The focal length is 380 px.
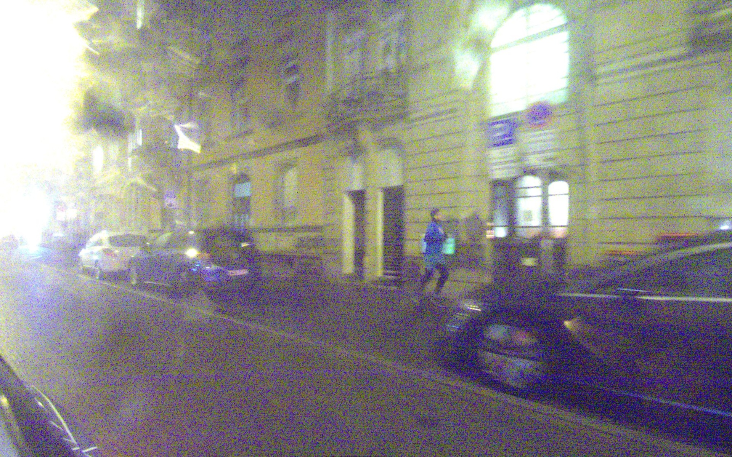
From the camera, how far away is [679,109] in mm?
5709

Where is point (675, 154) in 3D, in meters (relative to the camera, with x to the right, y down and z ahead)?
(4.76, -1.07, 5.74)

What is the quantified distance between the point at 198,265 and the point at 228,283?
2.41 feet

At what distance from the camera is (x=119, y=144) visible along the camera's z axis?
23894 millimetres

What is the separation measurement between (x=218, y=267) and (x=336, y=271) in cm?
330

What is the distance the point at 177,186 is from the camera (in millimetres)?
17274

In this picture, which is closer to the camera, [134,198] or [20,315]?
[20,315]

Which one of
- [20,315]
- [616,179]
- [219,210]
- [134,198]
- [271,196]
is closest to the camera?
[616,179]

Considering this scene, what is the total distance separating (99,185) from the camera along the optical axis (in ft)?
86.1

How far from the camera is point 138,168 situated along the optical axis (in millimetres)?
17958

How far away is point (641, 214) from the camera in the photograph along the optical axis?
6007 millimetres

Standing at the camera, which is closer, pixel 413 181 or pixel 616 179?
pixel 616 179

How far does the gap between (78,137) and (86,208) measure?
5.12 metres

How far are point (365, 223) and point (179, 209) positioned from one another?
32.2 ft

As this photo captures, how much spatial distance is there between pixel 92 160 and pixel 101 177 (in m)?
2.78

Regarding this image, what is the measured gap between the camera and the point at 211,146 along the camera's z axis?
1546 centimetres

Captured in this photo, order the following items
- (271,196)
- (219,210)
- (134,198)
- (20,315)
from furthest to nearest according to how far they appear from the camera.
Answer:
(134,198), (219,210), (271,196), (20,315)

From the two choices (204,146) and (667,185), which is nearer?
(667,185)

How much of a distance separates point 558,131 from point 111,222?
27.1 m

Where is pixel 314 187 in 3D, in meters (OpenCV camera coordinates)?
(-1.34, -1.15, 11.25)

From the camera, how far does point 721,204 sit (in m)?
5.46

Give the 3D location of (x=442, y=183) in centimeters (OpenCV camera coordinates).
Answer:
(179, -94, 837)

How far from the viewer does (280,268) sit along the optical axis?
1252 cm
